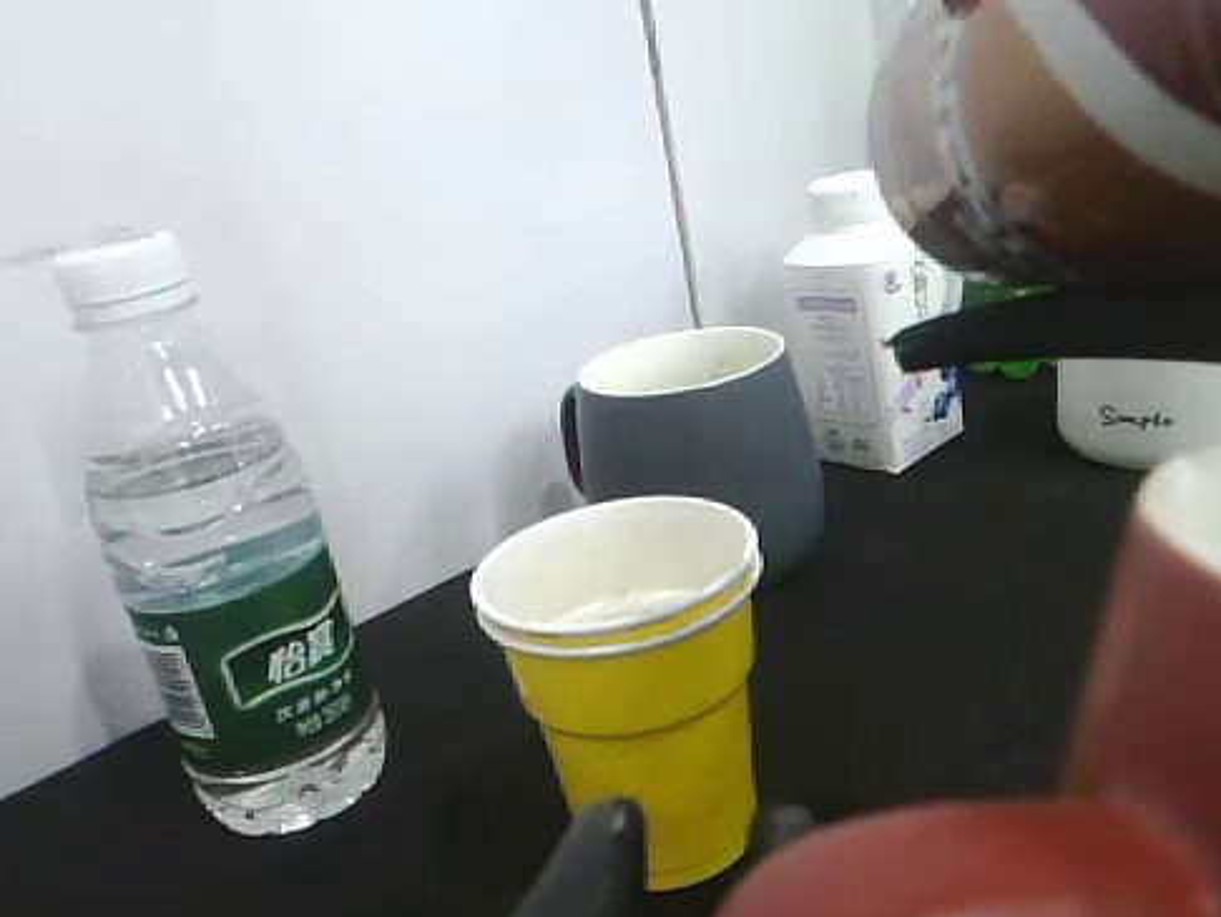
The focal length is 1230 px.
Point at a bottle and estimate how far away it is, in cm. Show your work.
Position in the image: (207, 528)
Edge pixels: (113, 241), (308, 825)
Apparent size = sqrt((308 - 113)^2 + (825 - 241)^2) = 616 px
True size ≈ 17.2 cm
Distance = focal length * true size / apparent size = 1230 * 17.2 / 616 = 34.3 cm
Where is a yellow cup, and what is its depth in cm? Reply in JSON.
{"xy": [659, 659], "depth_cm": 28.4}
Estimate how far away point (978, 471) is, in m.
0.53
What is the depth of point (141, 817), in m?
0.39
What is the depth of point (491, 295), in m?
0.51
